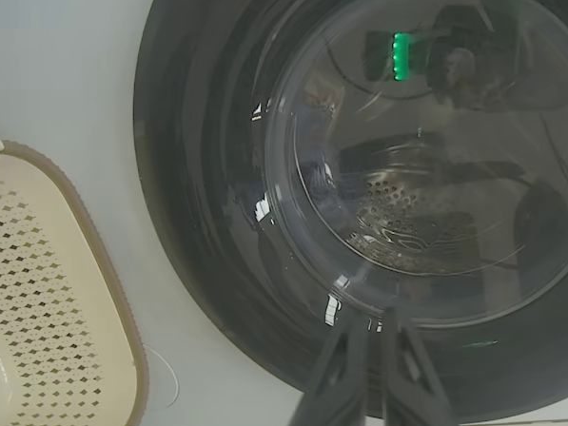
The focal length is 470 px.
Prompt: closer one? the spot at pixel (212, 318) / the spot at pixel (180, 83)
Response: spot at pixel (180, 83)

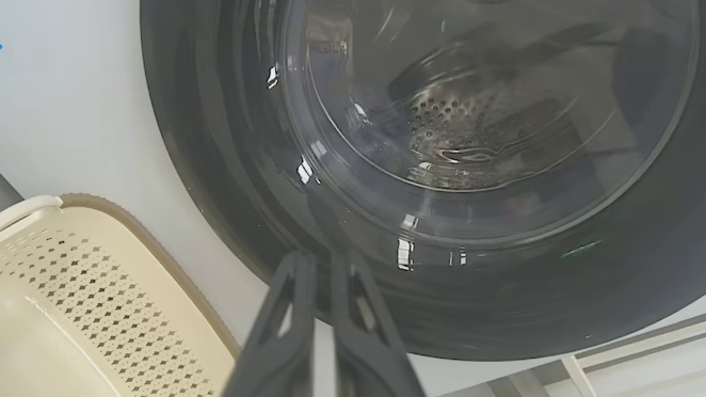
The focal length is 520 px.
Prompt: closer one? the spot at pixel (545, 242) / the spot at pixel (589, 0)
Response: spot at pixel (589, 0)

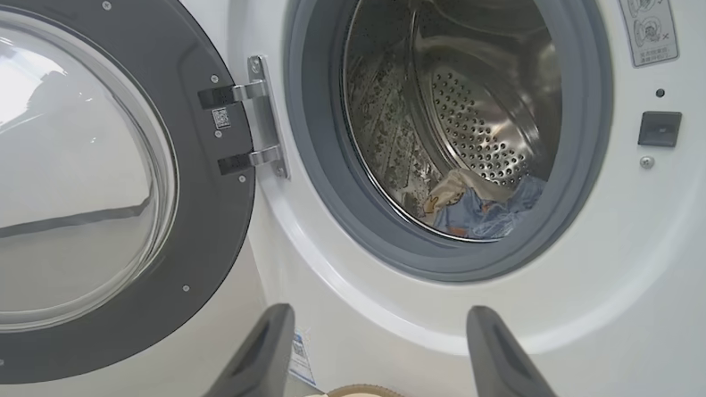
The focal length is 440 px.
Prompt: closer one? the spot at pixel (452, 45) / the clothes seen at (484, 208)
Response: clothes seen at (484, 208)

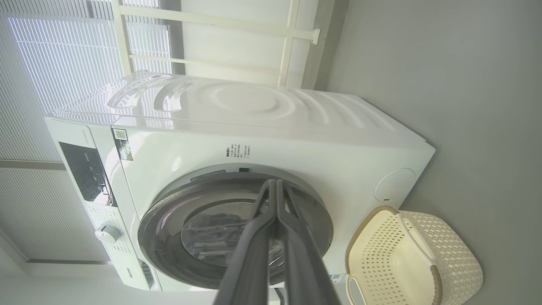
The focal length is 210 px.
Prompt: closer one? the spot at pixel (160, 28) / the spot at pixel (376, 213)
Response: spot at pixel (376, 213)

